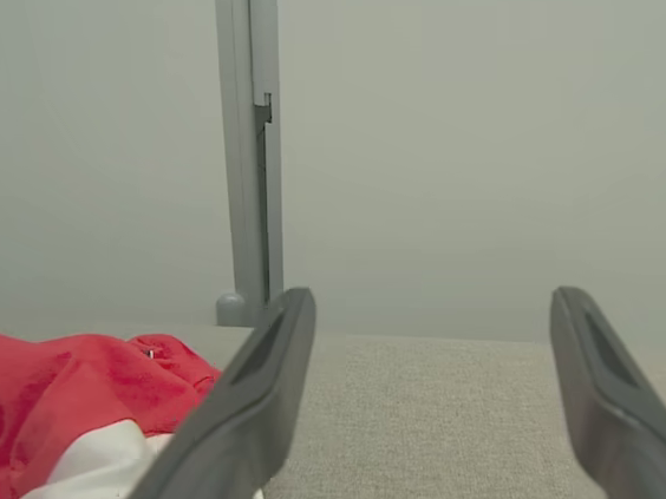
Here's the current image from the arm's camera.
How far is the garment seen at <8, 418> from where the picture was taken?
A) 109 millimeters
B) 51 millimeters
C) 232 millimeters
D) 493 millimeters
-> C
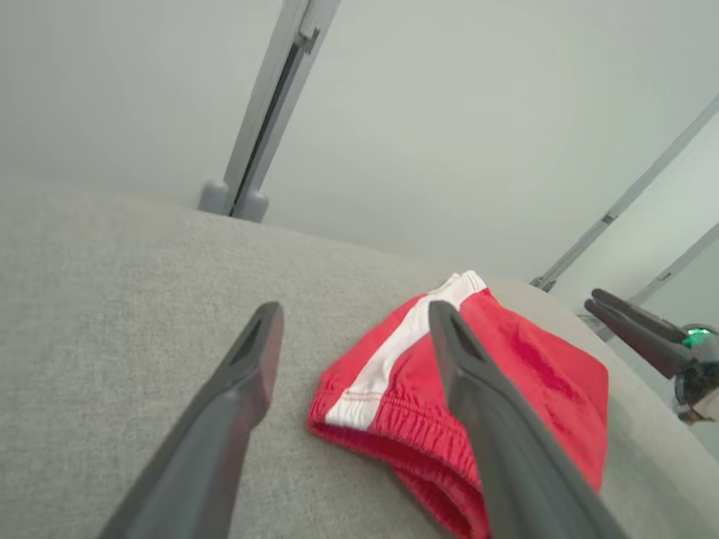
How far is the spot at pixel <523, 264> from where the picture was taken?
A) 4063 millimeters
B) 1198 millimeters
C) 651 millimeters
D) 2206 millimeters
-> B
